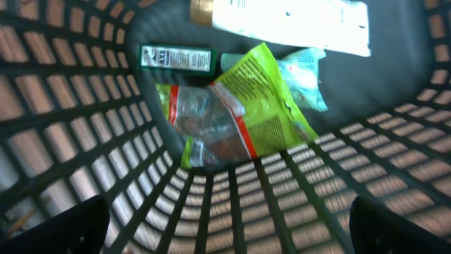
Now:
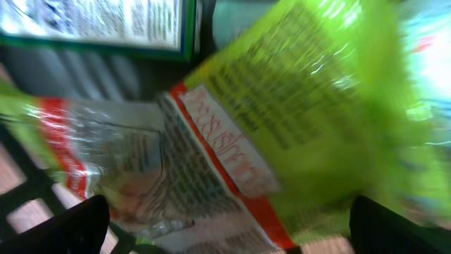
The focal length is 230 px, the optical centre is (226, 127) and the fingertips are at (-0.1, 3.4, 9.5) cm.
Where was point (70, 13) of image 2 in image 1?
[168, 57]
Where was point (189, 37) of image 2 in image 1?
[213, 67]
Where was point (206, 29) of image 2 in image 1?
[218, 64]
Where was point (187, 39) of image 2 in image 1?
[212, 67]
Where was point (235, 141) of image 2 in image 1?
[231, 98]
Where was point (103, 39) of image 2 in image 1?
[179, 67]
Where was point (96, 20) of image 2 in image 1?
[177, 60]
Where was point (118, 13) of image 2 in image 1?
[186, 58]
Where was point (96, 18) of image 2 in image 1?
[177, 59]
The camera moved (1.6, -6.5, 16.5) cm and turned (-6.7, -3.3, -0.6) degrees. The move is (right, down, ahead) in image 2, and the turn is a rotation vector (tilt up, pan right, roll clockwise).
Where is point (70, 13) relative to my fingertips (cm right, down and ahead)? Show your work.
Match in image 1: (168, 57)
Lens distortion: small
With the camera's turn undone = (168, 57) rotated by (6.7, 3.3, 0.6) degrees = (181, 27)
Shift in x = 181 − 70 = 111 px
Pixels from centre = 181 − 226 = -45 px
Depth = (focal length × move right − pixels from centre × move ahead) / shift = (230 × 1.6 − (-45) × 16.5) / 111 = (368 − (-742.5)) / 111 = 1110.5 / 111 = 10.0 cm
Right of the camera = (x − centre x) × depth / focal length = (70 − 226) × 10.0 / 230 = -6.8 cm
Down from the camera = (y − centre y) × depth / focal length = (13 − 127) × 10.0 / 230 = -5.0 cm
From the fingertips = (right, down, depth) − fingertips = (-6.8, -5.0, 10.0) − (-0.1, 3.4, 9.5) = (-6.7, -8.4, 0.5) cm
If I closed now, would that point be between the fingertips? no
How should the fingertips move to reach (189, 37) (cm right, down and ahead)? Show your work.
Match in image 1: (213, 67)
Lens distortion: small, but the point shifts too little to triangulate reliably
Depth by eye ≈ 10.1 cm
Right of the camera = (x − centre x) × depth / focal length = (189 − 226) × 10.1 / 230 = -1.6 cm
Down from the camera = (y − centre y) × depth / focal length = (37 − 127) × 10.1 / 230 = -4.0 cm
From the fingertips = (right, down, depth) − fingertips = (-1.6, -4.0, 10.1) − (-0.1, 3.4, 9.5) = (-1.5, -7.4, 0.6) cm
If I closed now, would that point be between the fingertips? no
